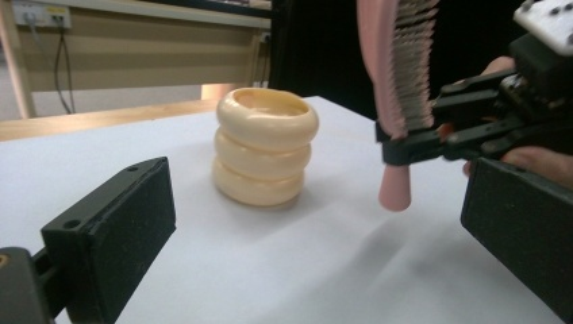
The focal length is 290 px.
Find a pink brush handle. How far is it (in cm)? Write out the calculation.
Location: (395, 196)
Opposite edges: (380, 188), (410, 188)
Span in the image = 410 − 380 = 30 px
Physical span ≈ 2.5 cm
Depth = focal length × physical span ÷ span in the image = 290 × 2.5 ÷ 30 = 24.2 cm
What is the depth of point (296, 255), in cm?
25.6
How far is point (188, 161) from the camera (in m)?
0.354
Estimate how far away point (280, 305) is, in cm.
21.1
